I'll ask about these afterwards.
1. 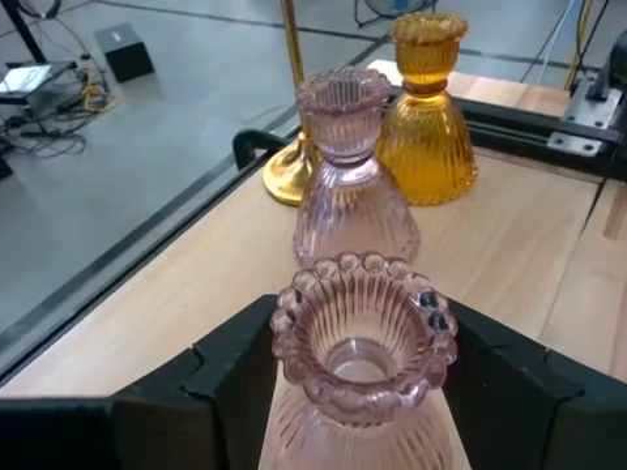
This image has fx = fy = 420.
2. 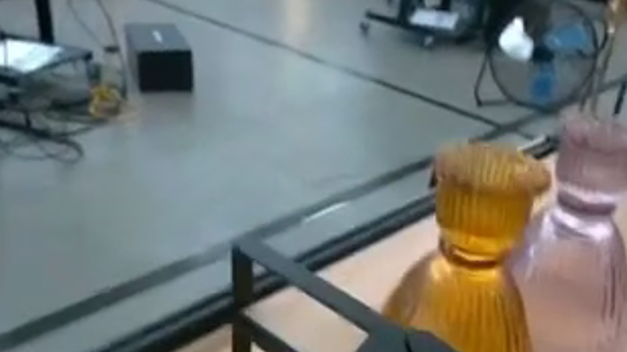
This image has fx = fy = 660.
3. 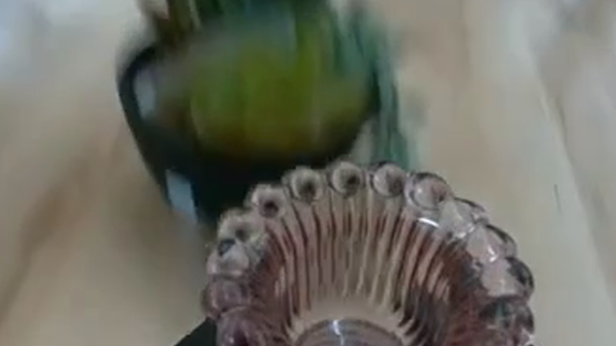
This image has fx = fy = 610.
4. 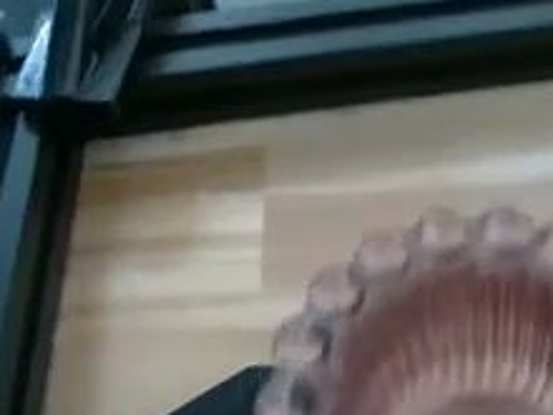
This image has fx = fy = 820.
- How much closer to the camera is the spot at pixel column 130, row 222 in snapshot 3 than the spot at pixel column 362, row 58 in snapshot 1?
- 2.53 metres
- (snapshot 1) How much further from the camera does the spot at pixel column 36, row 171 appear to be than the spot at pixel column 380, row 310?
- 2.23 metres
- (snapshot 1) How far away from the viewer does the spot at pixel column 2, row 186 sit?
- 2.26 metres
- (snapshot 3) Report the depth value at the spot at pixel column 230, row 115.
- 0.20 metres
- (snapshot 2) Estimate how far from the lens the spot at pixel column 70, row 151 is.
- 2.82 metres
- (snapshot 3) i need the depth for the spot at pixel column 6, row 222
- 0.24 metres
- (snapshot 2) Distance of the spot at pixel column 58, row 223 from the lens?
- 2.31 metres
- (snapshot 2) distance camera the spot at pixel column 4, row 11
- 4.02 metres
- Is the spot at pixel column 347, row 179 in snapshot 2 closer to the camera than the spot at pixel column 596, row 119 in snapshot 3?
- nope
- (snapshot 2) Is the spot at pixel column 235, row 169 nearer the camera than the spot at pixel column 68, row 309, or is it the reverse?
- the spot at pixel column 68, row 309
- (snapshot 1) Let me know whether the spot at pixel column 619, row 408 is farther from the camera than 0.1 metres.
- nope
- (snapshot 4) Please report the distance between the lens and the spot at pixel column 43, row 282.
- 0.19 metres
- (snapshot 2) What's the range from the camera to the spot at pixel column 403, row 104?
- 3.33 metres
